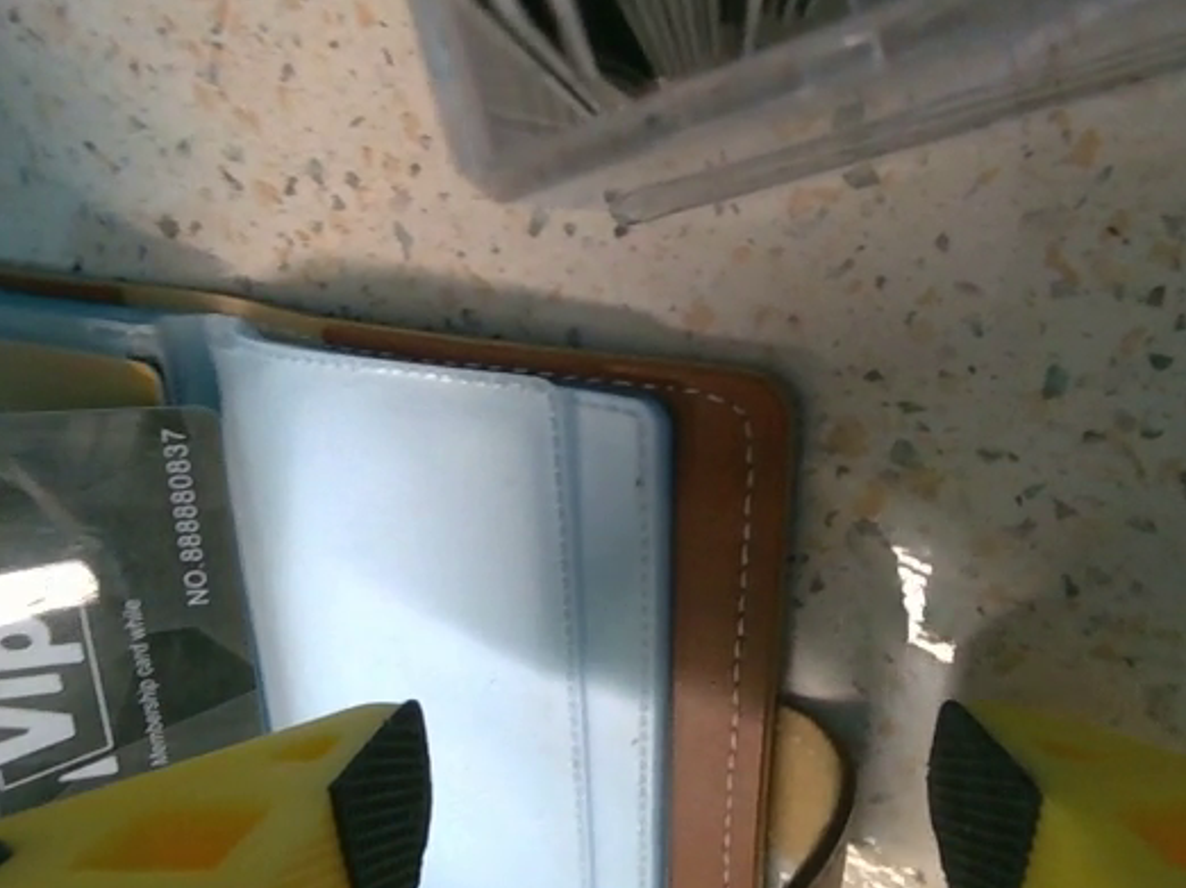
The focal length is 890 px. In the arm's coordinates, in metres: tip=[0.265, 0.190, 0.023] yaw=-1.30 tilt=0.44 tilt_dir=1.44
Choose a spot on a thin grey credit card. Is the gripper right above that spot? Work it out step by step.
Thin grey credit card: at (73, 637)
Where the gripper would land: (716, 692)
Error right in the image ≈ -0.086 m
Error up in the image ≈ -0.002 m
Image right, in the arm's axes = (cos(yaw), sin(yaw)) = (cos(-1.30), sin(-1.30)) = (0.267, -0.964)
Image up, in the arm's axes = (-sin(yaw), cos(yaw)) = (0.964, 0.267)
Move = error right × image right + error up × image up = -0.086 × (0.267, -0.964) + (-0.002) × (0.964, 0.267) = (-0.025, 0.082) m
Goal = tip + move = (0.265, 0.190) + (-0.025, 0.082) = (0.240, 0.272) m
Length of the move = √((-0.025)² + 0.082²) = 0.086 m
Lined up (within 0.02 m)? 0.086 ≥ 0.02, so no
